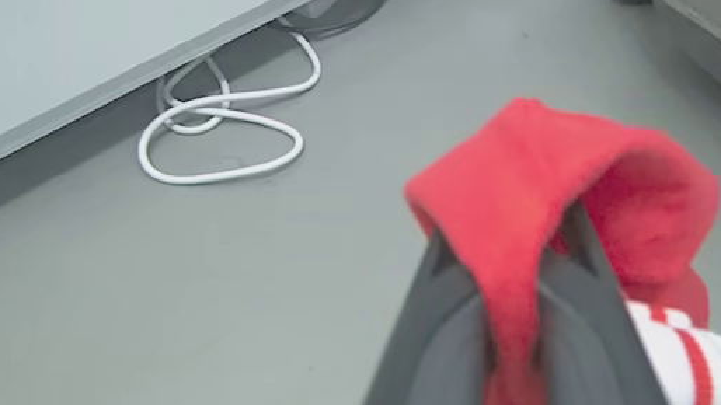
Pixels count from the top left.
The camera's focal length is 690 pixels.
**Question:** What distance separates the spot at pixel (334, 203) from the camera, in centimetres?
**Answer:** That's 61 cm.

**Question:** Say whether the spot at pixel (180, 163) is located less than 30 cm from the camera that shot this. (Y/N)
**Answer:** N.

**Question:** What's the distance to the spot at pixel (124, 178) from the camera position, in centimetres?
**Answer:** The camera is 69 cm from the spot at pixel (124, 178).

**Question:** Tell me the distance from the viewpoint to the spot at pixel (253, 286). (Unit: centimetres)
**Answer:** Roughly 59 cm from the viewpoint.

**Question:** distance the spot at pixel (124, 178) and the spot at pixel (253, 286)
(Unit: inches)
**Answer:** Estimated: 7 in.

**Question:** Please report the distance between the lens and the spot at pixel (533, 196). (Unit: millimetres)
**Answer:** Approximately 79 mm.

